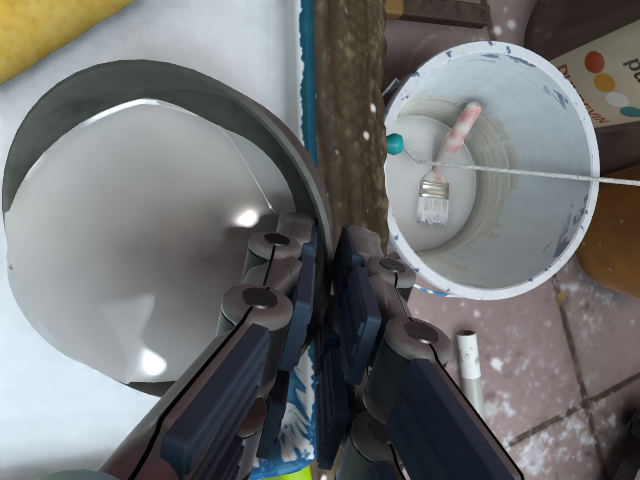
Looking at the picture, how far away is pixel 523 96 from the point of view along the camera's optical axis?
595mm

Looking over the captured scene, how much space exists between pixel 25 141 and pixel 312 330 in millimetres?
118

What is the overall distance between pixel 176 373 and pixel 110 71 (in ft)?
0.38

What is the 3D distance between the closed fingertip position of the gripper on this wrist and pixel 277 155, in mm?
63

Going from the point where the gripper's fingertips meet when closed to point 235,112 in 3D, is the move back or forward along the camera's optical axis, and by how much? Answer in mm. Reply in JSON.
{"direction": "forward", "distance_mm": 23}

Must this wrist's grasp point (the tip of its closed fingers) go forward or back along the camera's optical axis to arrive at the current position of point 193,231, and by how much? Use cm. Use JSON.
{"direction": "forward", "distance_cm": 3.2}

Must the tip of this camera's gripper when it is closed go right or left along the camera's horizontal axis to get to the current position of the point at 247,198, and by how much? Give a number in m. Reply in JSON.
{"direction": "left", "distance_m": 0.028}

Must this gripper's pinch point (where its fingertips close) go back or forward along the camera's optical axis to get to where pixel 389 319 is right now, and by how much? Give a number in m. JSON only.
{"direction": "back", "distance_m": 0.040}

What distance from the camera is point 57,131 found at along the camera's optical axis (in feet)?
0.53

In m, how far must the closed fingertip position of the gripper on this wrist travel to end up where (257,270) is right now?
0.04

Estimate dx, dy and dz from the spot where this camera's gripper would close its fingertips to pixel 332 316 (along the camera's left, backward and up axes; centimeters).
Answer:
(-0.6, -0.5, -0.5)

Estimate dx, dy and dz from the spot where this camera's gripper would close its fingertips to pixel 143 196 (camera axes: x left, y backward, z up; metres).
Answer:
(0.067, -0.027, 0.038)

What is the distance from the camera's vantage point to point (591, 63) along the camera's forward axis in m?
0.66

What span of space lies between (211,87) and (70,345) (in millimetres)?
114

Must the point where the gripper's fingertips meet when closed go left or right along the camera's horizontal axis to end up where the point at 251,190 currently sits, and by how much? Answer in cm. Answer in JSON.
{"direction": "left", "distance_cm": 2.7}

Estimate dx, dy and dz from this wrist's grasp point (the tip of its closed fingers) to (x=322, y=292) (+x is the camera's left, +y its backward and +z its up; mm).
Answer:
(-2, 0, 4)

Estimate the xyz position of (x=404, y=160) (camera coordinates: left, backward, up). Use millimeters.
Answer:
(-135, -719, 127)

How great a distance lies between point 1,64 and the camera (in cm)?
19.9

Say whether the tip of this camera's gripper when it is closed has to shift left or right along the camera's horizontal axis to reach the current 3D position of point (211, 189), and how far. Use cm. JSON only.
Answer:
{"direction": "left", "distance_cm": 4.2}

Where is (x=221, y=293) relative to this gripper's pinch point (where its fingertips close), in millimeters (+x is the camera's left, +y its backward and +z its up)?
(39, -36, -1)
